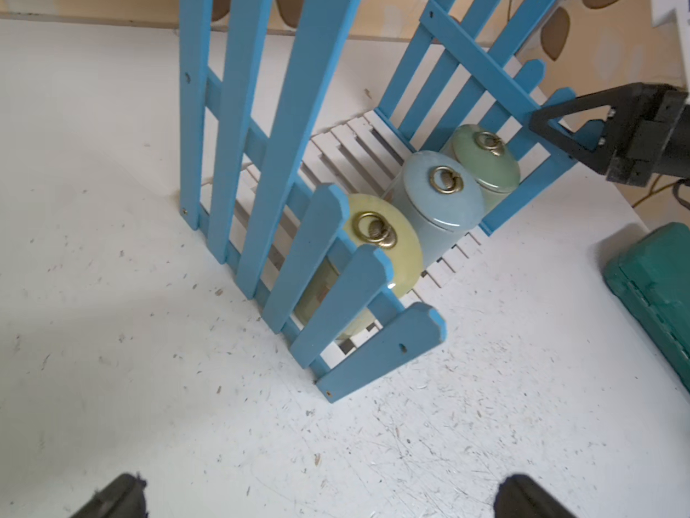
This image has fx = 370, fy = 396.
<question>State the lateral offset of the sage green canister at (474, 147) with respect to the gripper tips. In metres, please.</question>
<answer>It comes to 0.141 m right.</answer>
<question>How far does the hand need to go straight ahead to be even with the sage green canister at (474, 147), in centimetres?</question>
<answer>The sage green canister at (474, 147): 30.1 cm.</answer>
